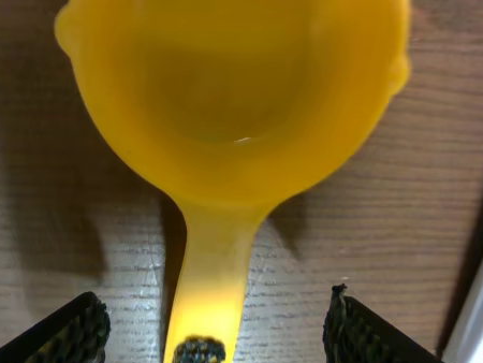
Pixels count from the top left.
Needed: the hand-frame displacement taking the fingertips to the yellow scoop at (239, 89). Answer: Right: 0.3 in, up: 2.2 in, forward: 1.2 in.
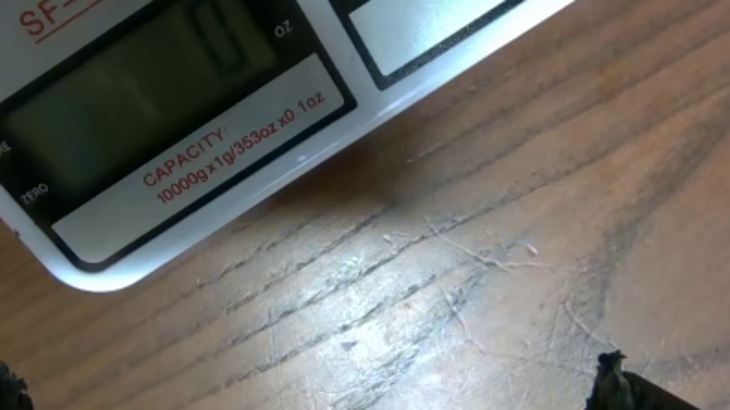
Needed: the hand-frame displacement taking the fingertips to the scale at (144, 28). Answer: Left: 1.2 in, up: 2.0 in, forward: 1.8 in.
